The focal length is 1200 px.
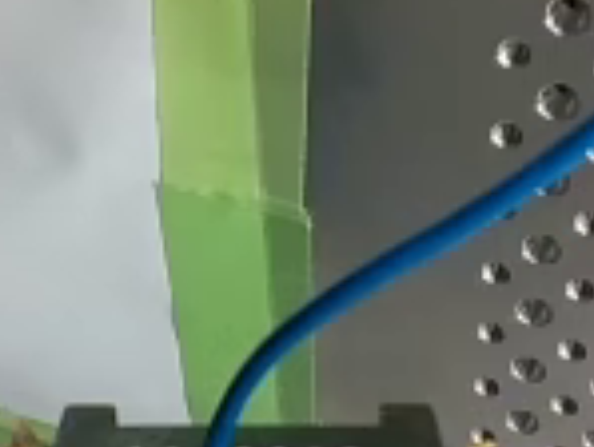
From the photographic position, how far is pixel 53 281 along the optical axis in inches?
14.43

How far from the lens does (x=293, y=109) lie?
28.9 centimetres

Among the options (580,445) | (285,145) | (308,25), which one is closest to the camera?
(308,25)

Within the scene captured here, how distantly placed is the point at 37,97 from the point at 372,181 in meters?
0.10

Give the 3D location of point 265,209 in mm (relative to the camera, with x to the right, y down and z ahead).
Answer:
(-8, -4, 313)

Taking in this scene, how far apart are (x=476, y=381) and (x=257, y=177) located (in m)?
0.08

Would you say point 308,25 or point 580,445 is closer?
point 308,25

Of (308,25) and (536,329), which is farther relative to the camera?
(536,329)

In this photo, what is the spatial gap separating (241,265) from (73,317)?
73mm

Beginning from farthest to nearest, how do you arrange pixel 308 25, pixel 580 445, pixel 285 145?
pixel 580 445, pixel 285 145, pixel 308 25

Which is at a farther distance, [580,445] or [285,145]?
[580,445]

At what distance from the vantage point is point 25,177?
1.124 ft

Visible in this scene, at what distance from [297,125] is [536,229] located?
0.06m

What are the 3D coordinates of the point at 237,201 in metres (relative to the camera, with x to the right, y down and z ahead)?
(-0.016, -0.006, 0.315)

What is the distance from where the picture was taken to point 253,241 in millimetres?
322

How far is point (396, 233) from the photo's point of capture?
301mm

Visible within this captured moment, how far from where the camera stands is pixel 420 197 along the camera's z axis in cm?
29.1

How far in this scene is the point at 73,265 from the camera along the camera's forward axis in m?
0.36

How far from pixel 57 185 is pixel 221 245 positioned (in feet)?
0.17

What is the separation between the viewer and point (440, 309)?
311 millimetres

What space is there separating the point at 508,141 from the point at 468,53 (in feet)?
0.08

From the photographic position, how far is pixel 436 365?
0.33 m

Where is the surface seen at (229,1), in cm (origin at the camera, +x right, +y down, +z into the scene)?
(-1.6, -5.0, 27.7)
